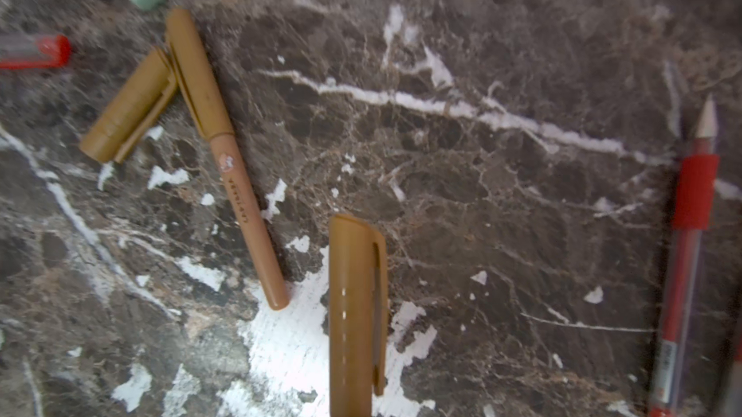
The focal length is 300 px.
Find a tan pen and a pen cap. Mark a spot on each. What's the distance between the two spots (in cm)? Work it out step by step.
Tan pen: at (194, 74), depth ~ 13.6 cm
Pen cap: at (132, 111), depth ~ 14.1 cm
Offset across the image ~ 3.5 cm
Depth offset = 14.1 - 13.6 = 0.5 cm
Distance = sqrt(offset across the image**2 + depth offset**2) = sqrt(3.5**2 + 0.5**2) = 3.5 cm
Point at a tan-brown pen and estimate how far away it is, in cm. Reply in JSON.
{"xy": [357, 243], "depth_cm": 8.2}
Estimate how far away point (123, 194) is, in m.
0.153
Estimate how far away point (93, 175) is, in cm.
15.3
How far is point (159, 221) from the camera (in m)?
0.152
